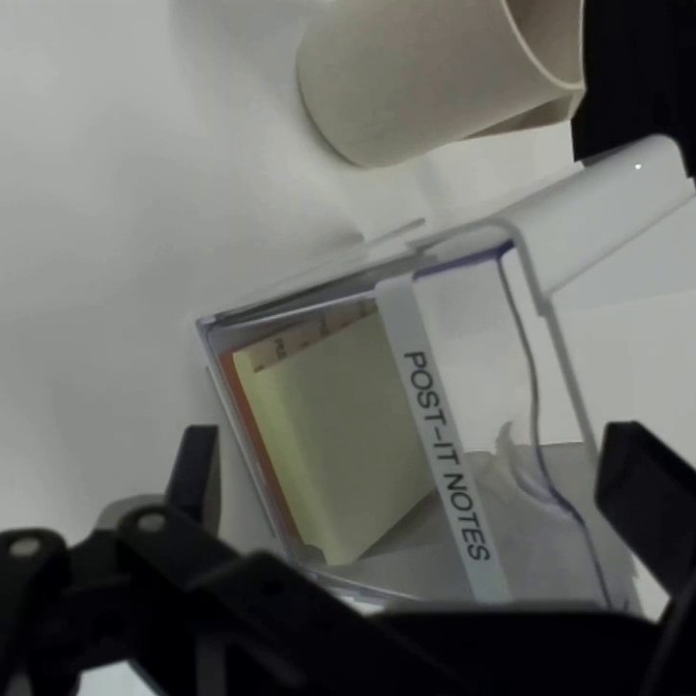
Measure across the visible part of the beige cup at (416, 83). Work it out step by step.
Actual span: about 11.7 cm
Opposite edges: (299, 83), (584, 83)
Apparent span = 584 - 299 = 285 px
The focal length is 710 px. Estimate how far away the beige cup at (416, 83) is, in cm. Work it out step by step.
Distance = focal length * actual span / apparent span = 710 * 11.7 / 285 = 29.1 cm
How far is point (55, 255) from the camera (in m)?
0.23
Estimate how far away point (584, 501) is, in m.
0.17
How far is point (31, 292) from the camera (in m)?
0.23
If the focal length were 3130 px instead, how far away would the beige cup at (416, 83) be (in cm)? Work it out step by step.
Distance = focal length * actual span / apparent span = 3130 * 11.7 / 285 = 128.5 cm
